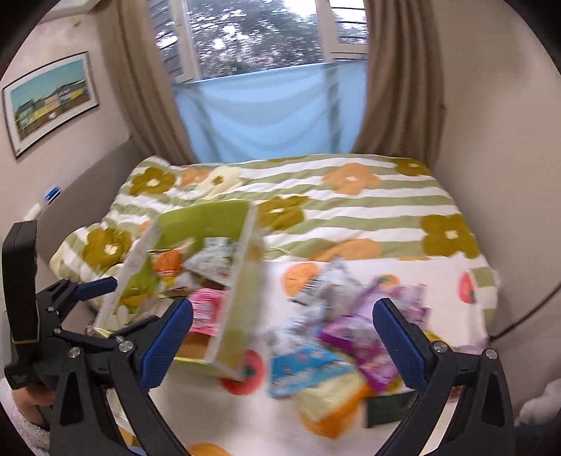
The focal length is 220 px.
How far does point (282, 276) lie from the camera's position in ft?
1.479

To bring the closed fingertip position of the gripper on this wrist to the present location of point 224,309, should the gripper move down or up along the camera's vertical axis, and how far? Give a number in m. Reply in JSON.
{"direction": "down", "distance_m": 0.053}

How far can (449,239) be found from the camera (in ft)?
2.109

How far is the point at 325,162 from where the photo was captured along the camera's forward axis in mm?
1162

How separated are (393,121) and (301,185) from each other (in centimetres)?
82.6

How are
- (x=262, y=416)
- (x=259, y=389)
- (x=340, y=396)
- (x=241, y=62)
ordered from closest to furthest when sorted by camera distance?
(x=340, y=396)
(x=262, y=416)
(x=259, y=389)
(x=241, y=62)

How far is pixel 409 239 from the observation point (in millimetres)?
700

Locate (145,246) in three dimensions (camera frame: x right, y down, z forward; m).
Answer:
(-0.303, 0.016, 0.415)

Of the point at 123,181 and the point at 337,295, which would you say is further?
the point at 123,181

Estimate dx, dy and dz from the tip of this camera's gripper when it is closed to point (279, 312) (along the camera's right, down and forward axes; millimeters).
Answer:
(-3, 101, 260)

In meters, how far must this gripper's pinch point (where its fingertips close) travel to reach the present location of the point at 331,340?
0.188

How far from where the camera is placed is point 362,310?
280 millimetres

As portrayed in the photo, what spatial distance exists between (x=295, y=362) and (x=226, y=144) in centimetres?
160.1

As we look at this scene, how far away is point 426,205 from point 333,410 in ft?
3.011

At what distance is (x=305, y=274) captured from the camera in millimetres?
446

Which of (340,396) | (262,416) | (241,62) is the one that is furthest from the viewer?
(241,62)

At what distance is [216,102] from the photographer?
1290 mm

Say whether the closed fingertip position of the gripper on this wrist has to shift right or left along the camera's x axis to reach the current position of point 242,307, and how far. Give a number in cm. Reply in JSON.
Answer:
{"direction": "left", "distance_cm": 6.0}

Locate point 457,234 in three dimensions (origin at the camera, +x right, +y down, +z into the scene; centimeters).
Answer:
(69.6, -1.8, 64.1)

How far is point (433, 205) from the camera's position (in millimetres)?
790

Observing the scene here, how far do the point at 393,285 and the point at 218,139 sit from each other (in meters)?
1.562

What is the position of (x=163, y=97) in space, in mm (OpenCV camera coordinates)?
(-819, -989, 1099)

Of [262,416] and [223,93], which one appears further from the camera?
[223,93]

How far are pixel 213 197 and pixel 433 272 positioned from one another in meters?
1.048

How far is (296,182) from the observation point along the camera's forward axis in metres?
1.079

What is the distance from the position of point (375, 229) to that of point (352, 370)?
2.082ft
